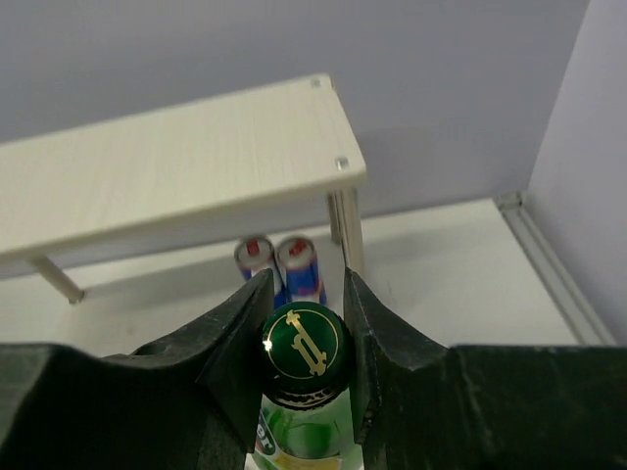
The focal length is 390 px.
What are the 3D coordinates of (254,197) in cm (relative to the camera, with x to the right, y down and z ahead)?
(-6.0, -3.1, 34.1)

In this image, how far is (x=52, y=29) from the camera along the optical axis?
476 mm

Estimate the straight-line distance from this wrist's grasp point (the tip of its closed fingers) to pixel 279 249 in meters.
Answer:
0.355

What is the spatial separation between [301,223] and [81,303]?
410 millimetres

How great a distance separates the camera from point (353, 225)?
39.8cm

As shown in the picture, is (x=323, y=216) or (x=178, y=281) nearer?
(x=178, y=281)

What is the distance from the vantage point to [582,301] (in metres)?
0.623

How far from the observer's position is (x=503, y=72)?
1.903ft

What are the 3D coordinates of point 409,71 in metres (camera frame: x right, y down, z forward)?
(0.129, -0.237, 0.565)

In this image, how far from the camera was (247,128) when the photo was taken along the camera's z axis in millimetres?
419

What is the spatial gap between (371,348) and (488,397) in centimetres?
4.6

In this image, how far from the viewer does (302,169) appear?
0.358 m

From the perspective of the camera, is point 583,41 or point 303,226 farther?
point 303,226

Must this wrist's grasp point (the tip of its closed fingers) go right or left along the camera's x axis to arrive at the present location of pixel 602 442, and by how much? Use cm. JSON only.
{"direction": "right", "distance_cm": 2.6}

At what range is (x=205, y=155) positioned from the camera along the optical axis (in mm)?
397

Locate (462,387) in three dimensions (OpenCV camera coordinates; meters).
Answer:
(0.012, 0.013, 0.032)

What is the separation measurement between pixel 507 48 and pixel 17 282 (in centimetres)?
100.8

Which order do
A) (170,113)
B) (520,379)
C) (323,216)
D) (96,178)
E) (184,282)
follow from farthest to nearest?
(323,216)
(184,282)
(170,113)
(96,178)
(520,379)

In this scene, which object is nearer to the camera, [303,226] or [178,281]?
[178,281]

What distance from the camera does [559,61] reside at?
0.576 meters

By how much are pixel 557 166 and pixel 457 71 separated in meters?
0.253

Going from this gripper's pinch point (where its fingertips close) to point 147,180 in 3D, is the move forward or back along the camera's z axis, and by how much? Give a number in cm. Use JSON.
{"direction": "forward", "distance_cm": 23.1}

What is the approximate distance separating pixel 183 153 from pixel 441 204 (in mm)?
532

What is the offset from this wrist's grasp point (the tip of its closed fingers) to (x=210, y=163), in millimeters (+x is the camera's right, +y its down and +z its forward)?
(-107, -89, 237)

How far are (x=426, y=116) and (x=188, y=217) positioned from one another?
1.438 ft

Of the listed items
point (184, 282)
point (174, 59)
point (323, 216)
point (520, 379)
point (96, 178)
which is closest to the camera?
point (520, 379)

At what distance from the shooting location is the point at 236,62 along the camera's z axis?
529mm
